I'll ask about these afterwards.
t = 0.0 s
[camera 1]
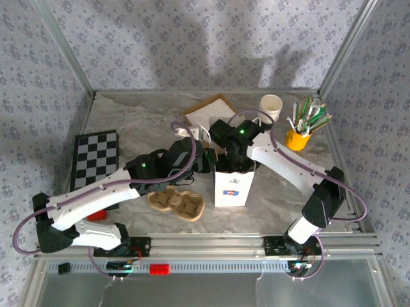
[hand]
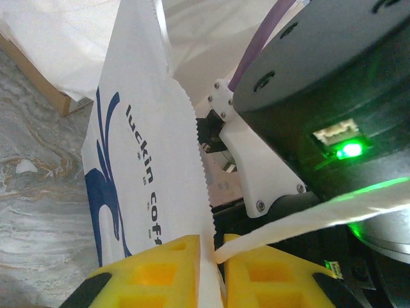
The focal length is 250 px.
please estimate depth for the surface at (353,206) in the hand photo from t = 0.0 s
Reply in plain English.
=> I'd estimate 5.1 centimetres.
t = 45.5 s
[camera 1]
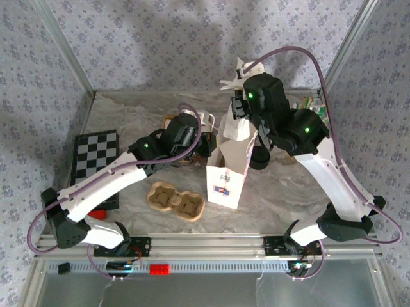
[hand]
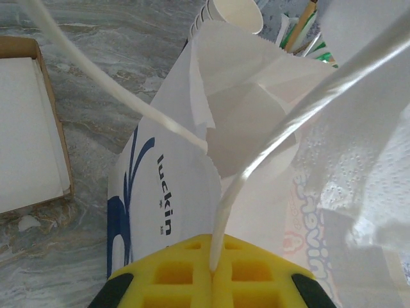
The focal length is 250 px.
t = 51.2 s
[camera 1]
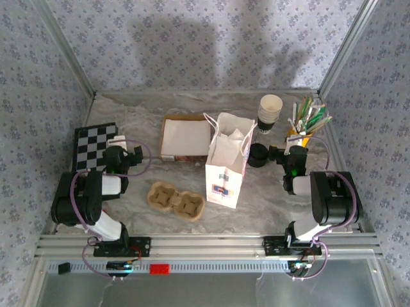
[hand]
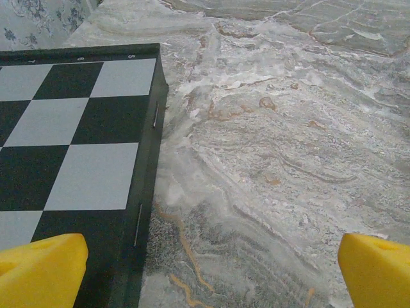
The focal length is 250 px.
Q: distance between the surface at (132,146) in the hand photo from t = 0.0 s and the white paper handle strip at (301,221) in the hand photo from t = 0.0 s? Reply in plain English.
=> Approximately 12.6 centimetres.
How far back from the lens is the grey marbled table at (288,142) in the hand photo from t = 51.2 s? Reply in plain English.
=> The depth is 18.6 centimetres.
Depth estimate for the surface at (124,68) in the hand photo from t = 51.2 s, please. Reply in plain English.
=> The camera is 18.2 centimetres from the surface at (124,68) in the hand photo from t = 51.2 s.
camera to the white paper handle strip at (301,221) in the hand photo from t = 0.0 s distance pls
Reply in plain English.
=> I'd estimate 5.8 centimetres.
